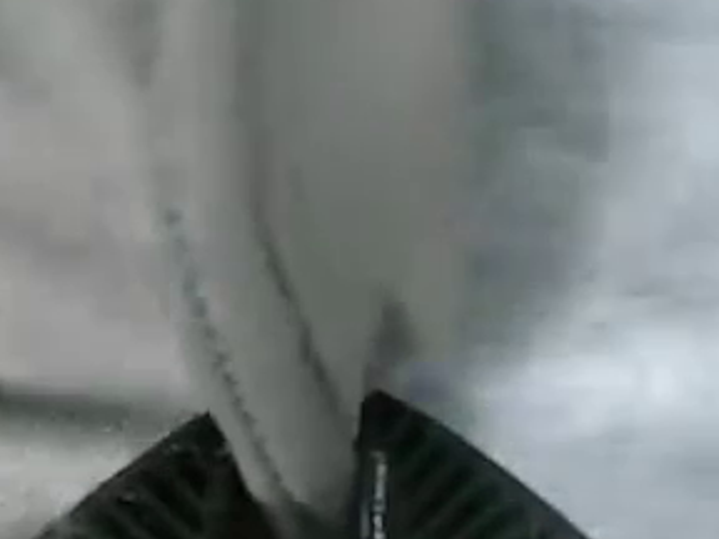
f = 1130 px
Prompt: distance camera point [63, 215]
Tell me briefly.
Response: The camera depth at point [63, 215] is 12.6 centimeters.

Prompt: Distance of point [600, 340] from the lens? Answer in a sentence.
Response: The estimated depth of point [600, 340] from the camera is 12.7 centimeters.

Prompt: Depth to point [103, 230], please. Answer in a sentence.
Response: As far as I can tell, point [103, 230] is 12.5 centimeters from the camera.

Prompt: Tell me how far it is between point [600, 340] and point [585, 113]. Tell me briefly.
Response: Straight-line distance, point [600, 340] to point [585, 113]: 2.6 centimeters.

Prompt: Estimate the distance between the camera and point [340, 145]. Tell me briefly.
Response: Point [340, 145] appears at a camera distance of 12.0 centimeters.

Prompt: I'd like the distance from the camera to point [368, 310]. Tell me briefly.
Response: Point [368, 310] lies at roughly 12.5 centimeters from the camera.

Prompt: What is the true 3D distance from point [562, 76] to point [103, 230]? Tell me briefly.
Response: The estimated distance from point [103, 230] to point [562, 76] is 5.2 centimeters.

